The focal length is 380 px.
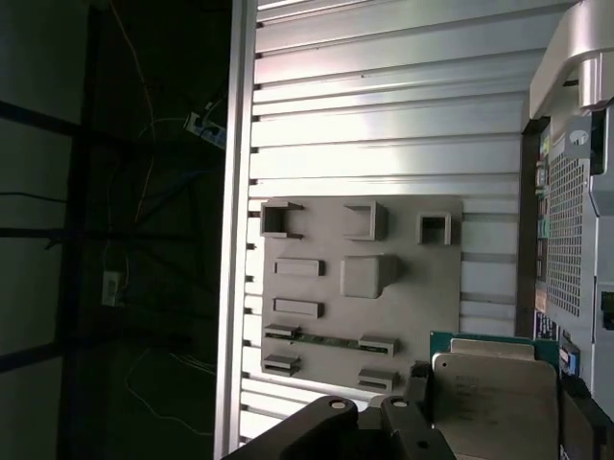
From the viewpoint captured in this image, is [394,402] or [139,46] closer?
[394,402]

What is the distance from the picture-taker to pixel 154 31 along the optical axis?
1.509 meters

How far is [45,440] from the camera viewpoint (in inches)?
62.33

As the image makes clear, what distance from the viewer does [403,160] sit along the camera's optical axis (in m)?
0.339

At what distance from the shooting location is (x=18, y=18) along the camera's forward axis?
4.564 feet

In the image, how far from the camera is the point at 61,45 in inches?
61.28

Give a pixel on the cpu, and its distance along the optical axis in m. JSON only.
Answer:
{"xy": [495, 408], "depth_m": 0.147}

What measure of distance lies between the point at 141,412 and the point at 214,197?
877 millimetres

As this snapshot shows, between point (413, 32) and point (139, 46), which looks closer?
point (413, 32)

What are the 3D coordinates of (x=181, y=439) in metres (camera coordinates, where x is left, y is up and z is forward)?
(0.456, -0.748, 1.394)

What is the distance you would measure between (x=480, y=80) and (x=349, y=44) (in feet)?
0.408

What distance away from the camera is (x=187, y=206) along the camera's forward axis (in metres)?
1.425

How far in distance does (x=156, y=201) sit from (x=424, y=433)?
150.3 cm

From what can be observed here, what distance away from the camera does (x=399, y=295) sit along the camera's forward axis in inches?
13.03

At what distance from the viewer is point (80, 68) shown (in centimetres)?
164.3

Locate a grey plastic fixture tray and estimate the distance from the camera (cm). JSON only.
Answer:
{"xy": [355, 278], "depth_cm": 23.9}

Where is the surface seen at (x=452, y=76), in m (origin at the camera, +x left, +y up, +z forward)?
(-0.128, 0.140, 0.328)

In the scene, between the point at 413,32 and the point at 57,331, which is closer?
the point at 413,32

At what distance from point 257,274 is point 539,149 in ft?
0.865
